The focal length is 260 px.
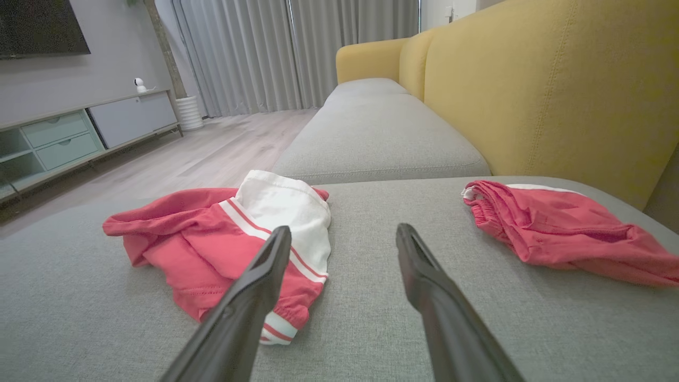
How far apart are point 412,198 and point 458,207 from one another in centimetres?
6.4

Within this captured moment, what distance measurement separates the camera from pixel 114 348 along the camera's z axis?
21.3 centimetres

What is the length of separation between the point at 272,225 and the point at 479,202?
0.764 ft

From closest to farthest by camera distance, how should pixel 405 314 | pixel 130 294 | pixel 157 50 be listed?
pixel 405 314, pixel 130 294, pixel 157 50

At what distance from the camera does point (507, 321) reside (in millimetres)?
200

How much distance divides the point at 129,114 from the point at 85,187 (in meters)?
0.770

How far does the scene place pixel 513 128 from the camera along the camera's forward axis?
54.6 cm

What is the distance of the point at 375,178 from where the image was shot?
60.9 centimetres

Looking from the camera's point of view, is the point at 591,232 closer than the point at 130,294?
Yes

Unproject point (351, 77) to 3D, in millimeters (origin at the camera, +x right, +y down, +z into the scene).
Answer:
(116, -1364, 2623)

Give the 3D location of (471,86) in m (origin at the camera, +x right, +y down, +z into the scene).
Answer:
(0.380, -0.368, 0.749)

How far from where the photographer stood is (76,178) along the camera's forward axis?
194.9 centimetres

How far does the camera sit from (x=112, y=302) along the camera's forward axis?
0.837 ft

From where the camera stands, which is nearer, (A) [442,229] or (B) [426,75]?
(A) [442,229]

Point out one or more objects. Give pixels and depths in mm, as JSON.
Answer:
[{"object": "garment", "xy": [222, 233], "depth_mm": 265}]

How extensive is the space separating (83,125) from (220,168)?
42.36 inches

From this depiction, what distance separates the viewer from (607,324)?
0.621ft

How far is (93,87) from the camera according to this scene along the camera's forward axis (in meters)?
2.164
